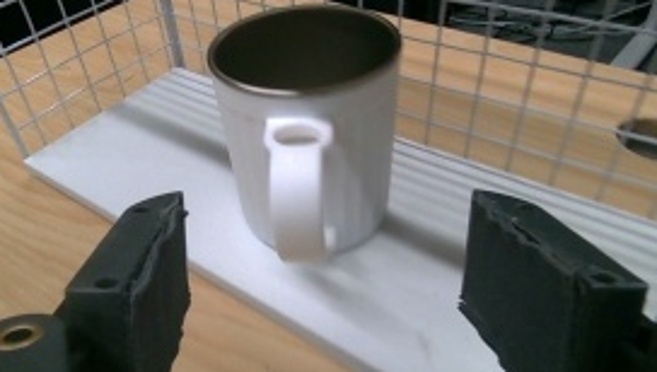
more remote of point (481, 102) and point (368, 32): point (481, 102)
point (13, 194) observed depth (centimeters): 35
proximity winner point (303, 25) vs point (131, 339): point (131, 339)
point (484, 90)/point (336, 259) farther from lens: point (484, 90)
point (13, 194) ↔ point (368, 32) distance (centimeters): 27
